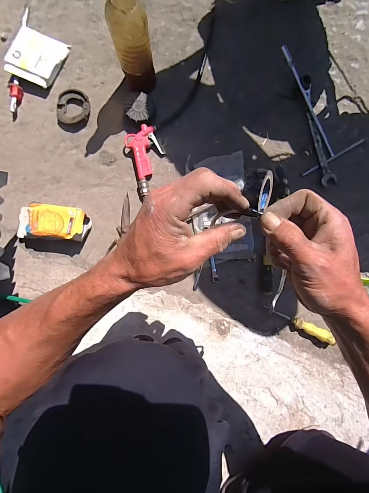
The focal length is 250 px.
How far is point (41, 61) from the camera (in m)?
0.592
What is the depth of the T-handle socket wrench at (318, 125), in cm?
61.5
